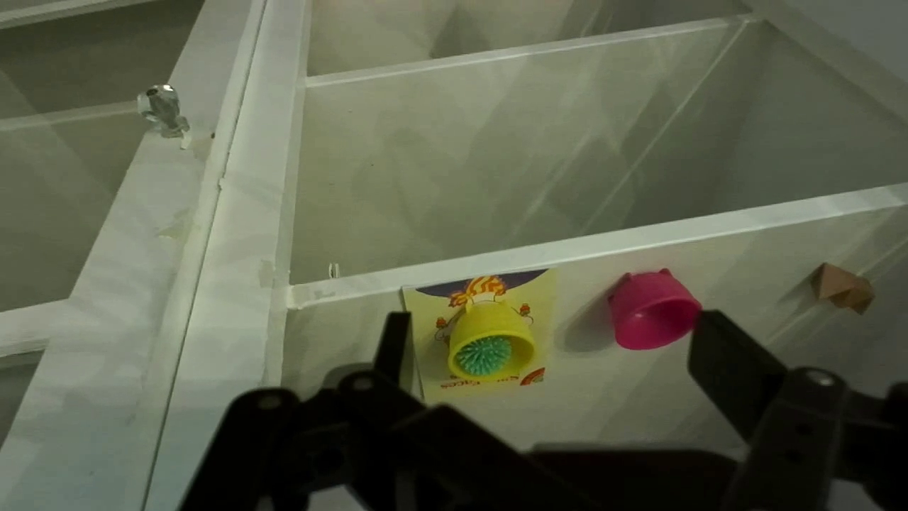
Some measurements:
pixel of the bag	Bag not found.
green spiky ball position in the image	<484, 355>
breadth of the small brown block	27 millimetres.
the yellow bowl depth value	329 millimetres.
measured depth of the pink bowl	334 millimetres.
